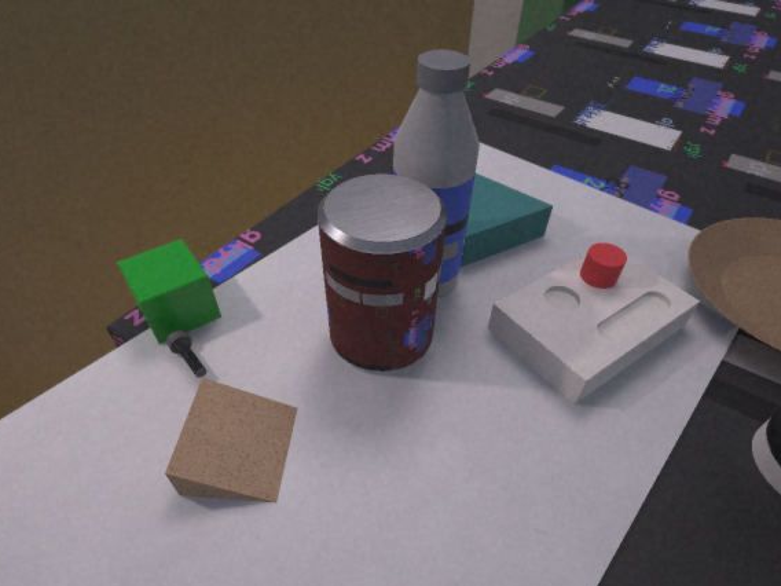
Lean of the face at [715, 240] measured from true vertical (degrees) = 62
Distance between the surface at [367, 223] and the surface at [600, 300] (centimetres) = 18.5
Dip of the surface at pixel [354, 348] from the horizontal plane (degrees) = 90
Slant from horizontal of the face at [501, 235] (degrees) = 90
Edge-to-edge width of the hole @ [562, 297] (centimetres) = 2.5
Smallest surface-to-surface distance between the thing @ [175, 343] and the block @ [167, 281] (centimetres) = 0.8
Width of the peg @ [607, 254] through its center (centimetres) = 2.7
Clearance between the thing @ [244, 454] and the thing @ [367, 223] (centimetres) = 4.6
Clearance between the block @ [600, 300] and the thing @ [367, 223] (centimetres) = 4.1
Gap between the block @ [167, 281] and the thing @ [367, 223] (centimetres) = 8.2
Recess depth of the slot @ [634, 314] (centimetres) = 0.5
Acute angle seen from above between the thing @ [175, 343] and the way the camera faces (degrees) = 41
